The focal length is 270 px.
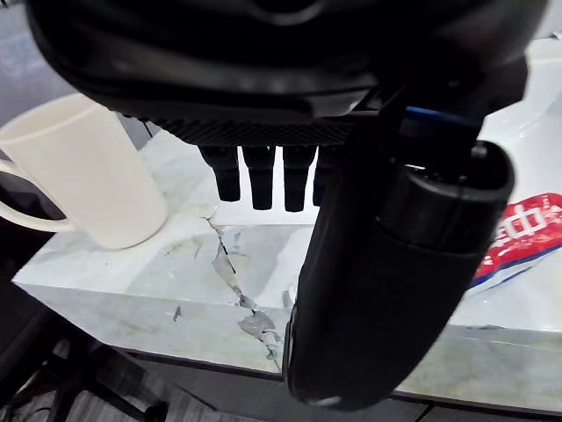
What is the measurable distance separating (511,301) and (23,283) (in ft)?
1.328

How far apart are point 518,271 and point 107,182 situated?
0.315 metres

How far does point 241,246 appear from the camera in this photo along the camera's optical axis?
9.81 inches

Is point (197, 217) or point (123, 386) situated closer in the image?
point (197, 217)

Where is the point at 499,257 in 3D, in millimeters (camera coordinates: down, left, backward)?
(23, -129, -165)

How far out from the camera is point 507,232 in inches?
6.74

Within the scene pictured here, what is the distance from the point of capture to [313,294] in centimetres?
7.3

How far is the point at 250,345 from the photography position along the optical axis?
255 mm

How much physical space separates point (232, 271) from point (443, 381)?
20.5 centimetres

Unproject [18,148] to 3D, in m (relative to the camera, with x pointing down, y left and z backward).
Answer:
(-0.050, 0.189, -0.179)

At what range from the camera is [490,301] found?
171 millimetres

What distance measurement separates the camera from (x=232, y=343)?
10.22 inches

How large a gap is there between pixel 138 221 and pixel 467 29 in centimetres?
27.0

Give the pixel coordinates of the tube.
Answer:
[518, 242]

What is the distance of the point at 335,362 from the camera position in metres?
0.080

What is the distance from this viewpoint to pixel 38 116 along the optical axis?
22.4 centimetres

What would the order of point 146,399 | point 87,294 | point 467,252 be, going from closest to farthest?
point 467,252 < point 87,294 < point 146,399
